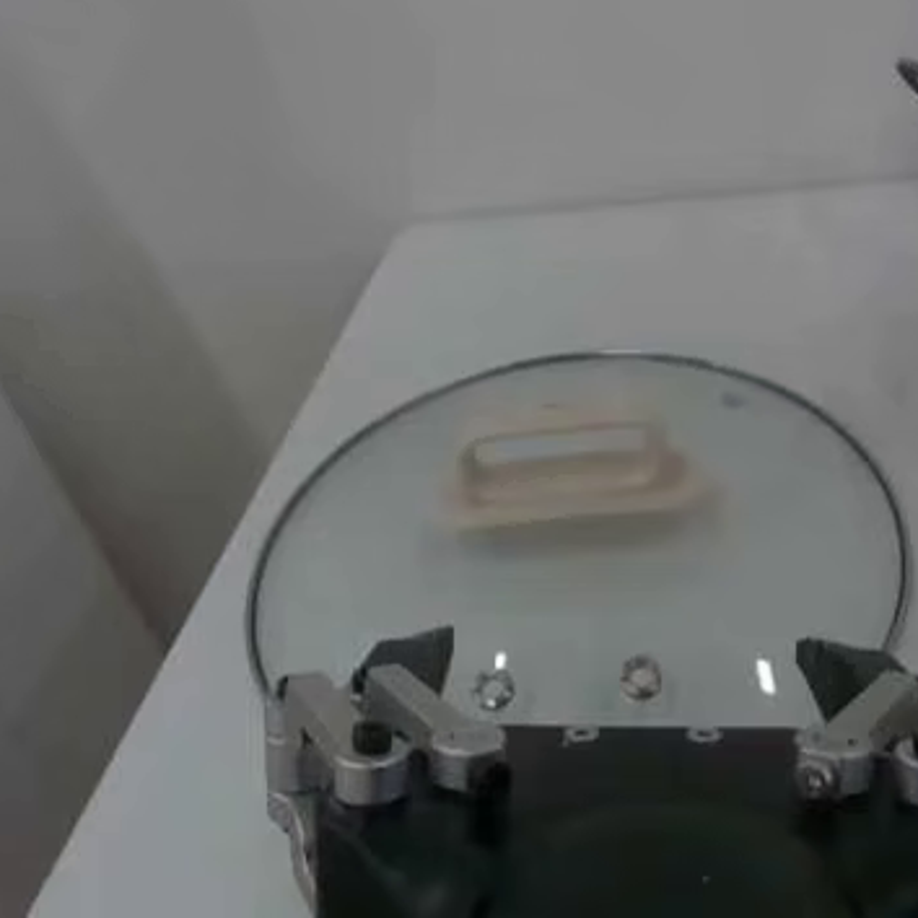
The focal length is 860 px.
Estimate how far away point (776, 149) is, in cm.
64.3
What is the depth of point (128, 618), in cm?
76.0
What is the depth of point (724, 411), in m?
0.44
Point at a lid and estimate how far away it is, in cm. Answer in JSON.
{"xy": [615, 512], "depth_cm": 34.6}
